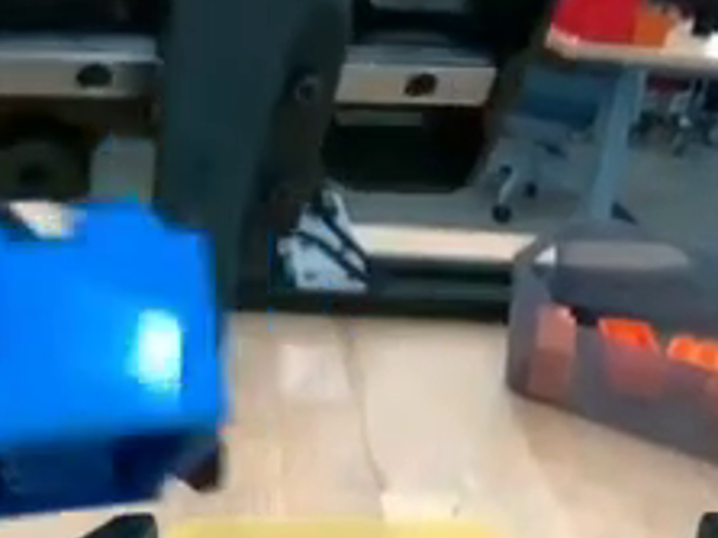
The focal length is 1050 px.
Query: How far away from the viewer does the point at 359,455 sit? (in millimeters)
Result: 542 mm
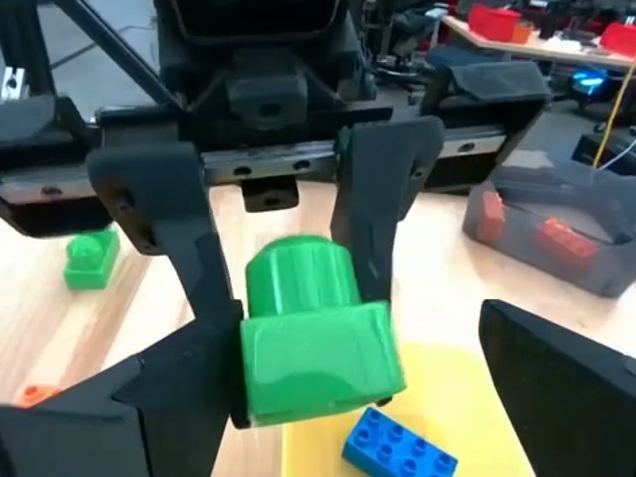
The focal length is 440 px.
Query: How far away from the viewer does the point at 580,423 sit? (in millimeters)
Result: 71 mm
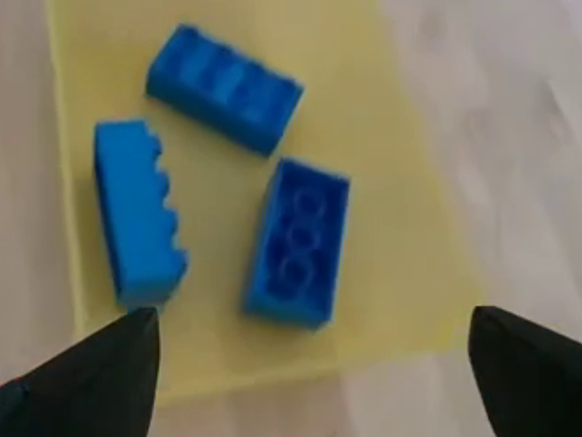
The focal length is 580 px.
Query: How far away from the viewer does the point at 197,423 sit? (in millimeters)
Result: 202 mm
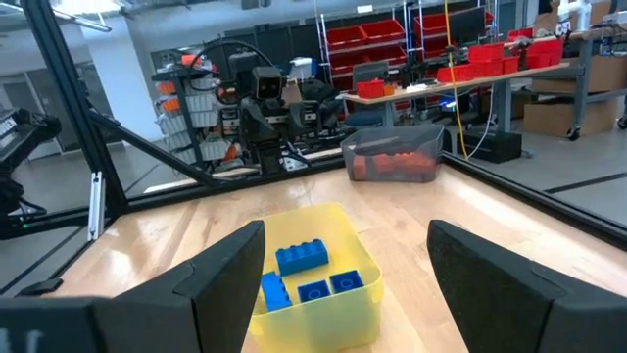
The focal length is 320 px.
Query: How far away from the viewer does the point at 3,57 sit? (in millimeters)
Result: 4025 mm
